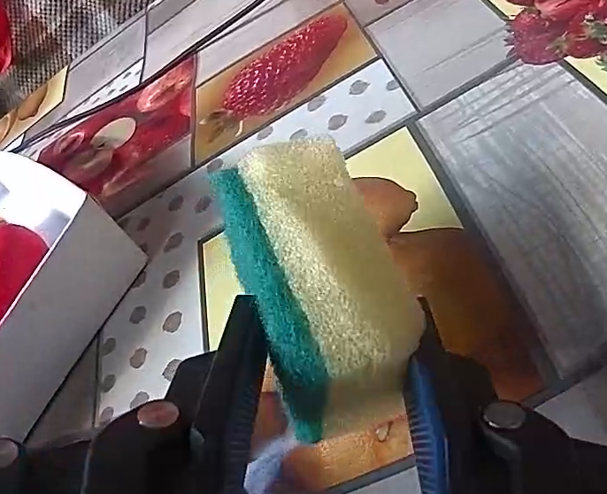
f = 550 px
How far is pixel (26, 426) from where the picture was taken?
20.2cm
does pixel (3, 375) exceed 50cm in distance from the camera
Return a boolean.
false
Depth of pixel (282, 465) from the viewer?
14.6cm
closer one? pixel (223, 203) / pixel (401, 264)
pixel (223, 203)
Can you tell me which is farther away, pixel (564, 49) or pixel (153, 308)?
pixel (153, 308)
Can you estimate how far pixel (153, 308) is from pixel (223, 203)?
11.1cm
